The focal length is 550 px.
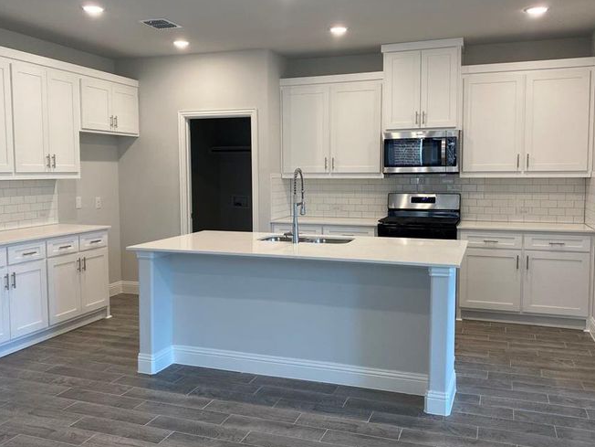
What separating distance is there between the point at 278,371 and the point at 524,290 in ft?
8.49

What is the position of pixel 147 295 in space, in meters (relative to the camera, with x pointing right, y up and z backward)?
(-1.07, -0.52, -3.92)

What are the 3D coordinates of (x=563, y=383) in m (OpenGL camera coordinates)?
(1.80, -1.08, -3.70)

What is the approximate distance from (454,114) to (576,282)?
1.91 m

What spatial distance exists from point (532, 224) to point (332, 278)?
2.67 meters

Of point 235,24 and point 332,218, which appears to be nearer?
point 235,24

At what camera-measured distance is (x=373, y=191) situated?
6.09m

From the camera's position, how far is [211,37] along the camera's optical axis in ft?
17.2

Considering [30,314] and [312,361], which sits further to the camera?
[30,314]

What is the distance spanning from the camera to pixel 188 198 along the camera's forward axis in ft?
20.2

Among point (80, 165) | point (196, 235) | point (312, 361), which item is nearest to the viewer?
point (312, 361)

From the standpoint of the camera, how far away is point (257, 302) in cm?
389

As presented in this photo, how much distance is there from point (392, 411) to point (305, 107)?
3.59 m

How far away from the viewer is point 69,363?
4.17 metres

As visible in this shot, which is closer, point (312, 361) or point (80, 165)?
point (312, 361)

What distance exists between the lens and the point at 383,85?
5509mm

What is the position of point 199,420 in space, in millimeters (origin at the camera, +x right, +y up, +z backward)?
(-569, -1144, -3191)

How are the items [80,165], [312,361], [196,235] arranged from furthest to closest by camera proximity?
[80,165]
[196,235]
[312,361]

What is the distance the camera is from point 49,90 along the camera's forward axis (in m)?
4.95

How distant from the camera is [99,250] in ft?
17.3

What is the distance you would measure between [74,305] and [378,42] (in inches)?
152

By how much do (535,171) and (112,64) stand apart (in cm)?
472

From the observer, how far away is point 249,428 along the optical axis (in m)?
3.09
